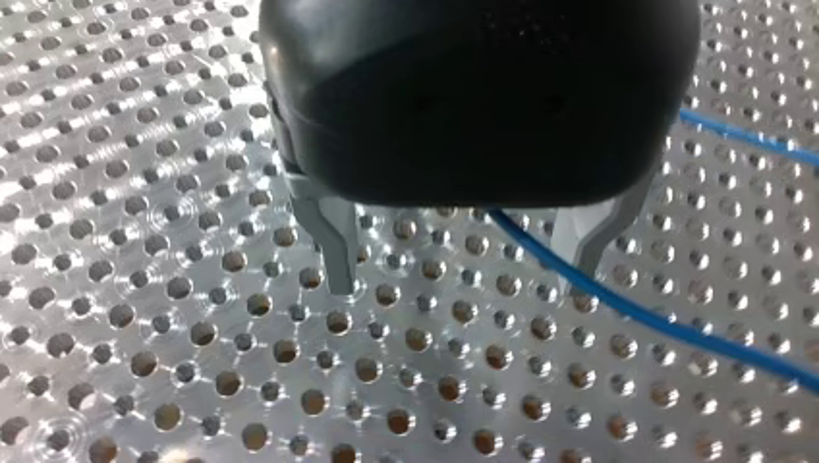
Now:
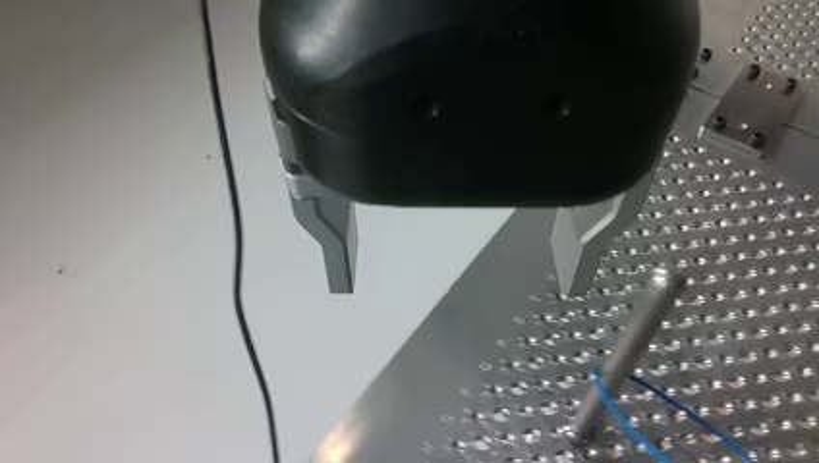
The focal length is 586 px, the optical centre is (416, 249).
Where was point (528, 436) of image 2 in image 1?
out of view
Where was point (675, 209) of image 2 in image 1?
out of view
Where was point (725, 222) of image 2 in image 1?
out of view
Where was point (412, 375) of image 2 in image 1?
out of view
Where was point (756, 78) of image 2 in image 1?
out of view
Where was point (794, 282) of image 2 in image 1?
out of view
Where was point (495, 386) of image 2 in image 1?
out of view
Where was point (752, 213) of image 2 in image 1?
out of view
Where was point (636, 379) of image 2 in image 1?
out of view
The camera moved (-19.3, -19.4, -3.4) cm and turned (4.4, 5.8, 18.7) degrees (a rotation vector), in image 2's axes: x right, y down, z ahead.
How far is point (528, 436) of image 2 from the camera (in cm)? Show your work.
Match in image 1: out of view, so can't triangulate
Depth by eye: about 33.5 cm
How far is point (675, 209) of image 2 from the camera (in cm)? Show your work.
Match in image 1: out of view, so can't triangulate
Depth by eye: about 42.3 cm
